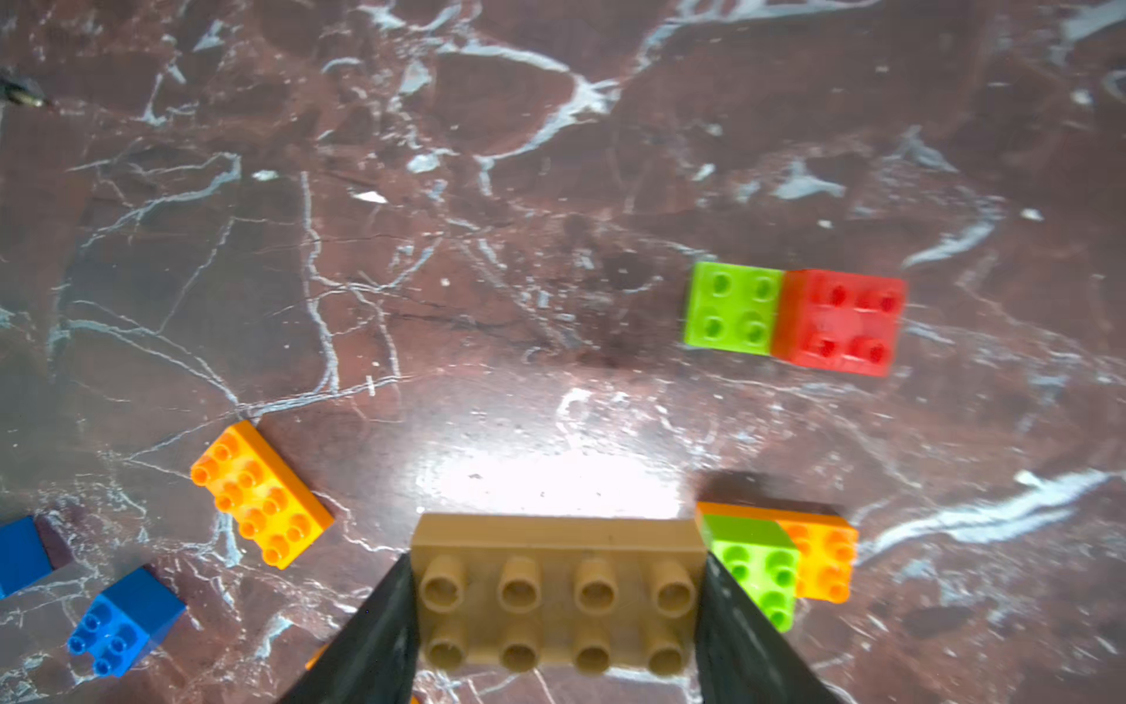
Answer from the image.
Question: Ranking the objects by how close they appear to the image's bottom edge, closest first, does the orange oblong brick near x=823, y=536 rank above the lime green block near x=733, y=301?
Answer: yes

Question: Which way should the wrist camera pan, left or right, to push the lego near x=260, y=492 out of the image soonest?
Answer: right

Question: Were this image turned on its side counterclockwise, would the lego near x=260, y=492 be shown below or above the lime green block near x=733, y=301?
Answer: below

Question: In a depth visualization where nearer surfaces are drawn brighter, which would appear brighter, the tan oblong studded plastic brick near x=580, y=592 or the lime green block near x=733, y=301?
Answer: the tan oblong studded plastic brick

